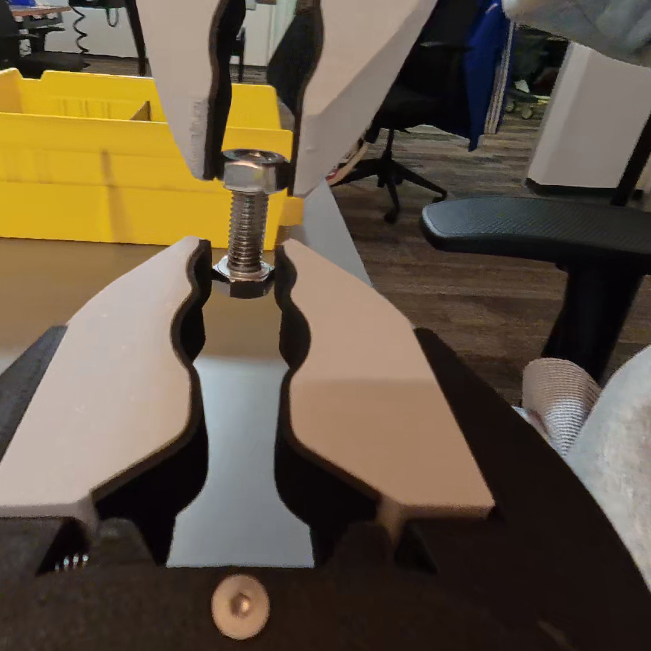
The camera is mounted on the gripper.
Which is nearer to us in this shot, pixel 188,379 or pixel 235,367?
Pixel 188,379
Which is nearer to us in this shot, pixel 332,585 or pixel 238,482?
Pixel 332,585
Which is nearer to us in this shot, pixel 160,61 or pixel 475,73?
Pixel 160,61
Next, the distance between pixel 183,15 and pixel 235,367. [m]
Around 0.20 m
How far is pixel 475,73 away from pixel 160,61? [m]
Around 2.42 m
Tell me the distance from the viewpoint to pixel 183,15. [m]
Around 0.10 m
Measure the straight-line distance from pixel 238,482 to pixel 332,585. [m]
Around 0.17 m
